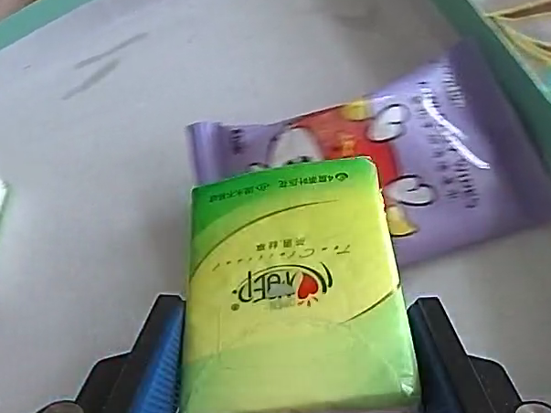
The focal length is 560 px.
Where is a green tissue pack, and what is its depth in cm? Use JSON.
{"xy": [299, 347], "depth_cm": 10.4}
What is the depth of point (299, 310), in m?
0.109
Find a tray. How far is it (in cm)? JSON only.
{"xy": [293, 1], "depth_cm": 23.7}
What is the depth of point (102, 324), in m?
0.179
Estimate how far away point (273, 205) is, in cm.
12.9
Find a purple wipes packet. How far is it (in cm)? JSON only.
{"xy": [461, 174], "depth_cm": 15.7}
